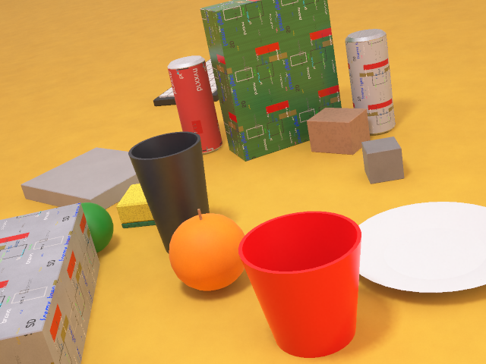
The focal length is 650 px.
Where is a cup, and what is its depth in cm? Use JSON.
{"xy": [307, 296], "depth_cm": 45.0}
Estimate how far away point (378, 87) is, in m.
0.84
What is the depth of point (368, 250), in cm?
58.8
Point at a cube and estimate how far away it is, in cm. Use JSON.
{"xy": [383, 160], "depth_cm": 72.6}
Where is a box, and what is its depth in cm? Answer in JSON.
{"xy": [270, 70], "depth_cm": 84.8}
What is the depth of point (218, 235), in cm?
56.4
